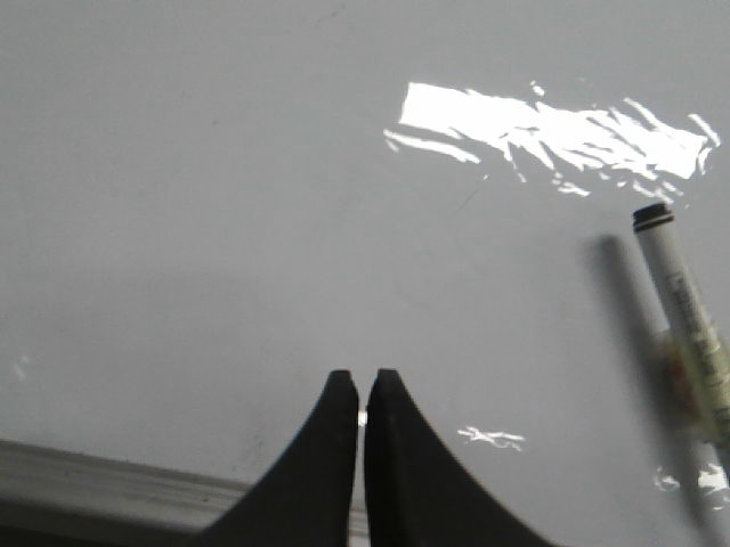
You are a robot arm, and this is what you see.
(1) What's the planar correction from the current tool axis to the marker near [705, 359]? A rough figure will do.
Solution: 5 in right, 2 in down
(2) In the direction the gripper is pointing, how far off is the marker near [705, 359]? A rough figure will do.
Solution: 4 in
